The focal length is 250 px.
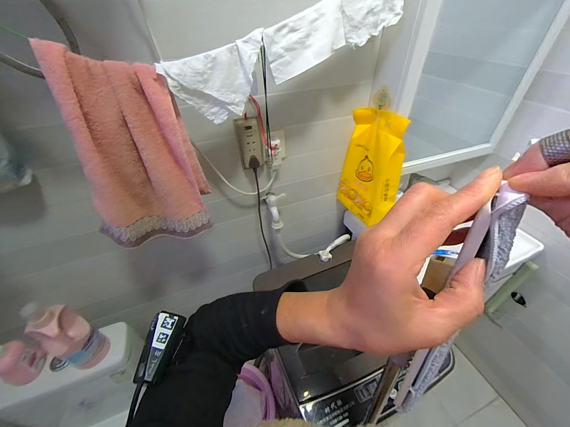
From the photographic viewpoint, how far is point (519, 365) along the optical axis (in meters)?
1.13

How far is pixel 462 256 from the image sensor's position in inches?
6.74

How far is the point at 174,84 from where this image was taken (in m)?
0.45

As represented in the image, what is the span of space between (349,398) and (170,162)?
699 mm

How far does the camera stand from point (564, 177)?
0.12m

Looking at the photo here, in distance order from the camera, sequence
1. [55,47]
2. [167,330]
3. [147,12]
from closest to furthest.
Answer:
[167,330] < [55,47] < [147,12]

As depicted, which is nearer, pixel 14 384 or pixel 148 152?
pixel 148 152

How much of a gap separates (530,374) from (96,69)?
5.928 ft

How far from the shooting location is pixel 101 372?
0.82m

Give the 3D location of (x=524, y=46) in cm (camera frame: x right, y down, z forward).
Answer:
(83.7, -58.4, 86.5)

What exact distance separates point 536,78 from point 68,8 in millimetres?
1274

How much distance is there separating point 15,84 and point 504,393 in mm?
2133

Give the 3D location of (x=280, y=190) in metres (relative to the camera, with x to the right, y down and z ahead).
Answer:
(-0.015, -0.083, 0.894)

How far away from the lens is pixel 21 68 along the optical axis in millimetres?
378

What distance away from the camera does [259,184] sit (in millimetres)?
801

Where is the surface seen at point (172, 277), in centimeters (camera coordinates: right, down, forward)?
(-44.5, 25.5, 98.3)

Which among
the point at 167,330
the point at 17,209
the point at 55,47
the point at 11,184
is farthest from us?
the point at 17,209

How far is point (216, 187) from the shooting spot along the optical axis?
76.9 cm

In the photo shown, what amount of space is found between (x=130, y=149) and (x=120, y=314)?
685 millimetres

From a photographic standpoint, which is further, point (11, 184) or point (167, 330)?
point (11, 184)

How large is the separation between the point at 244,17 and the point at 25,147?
1.904ft

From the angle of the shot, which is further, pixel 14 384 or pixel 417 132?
pixel 417 132

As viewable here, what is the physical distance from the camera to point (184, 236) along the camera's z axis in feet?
2.06
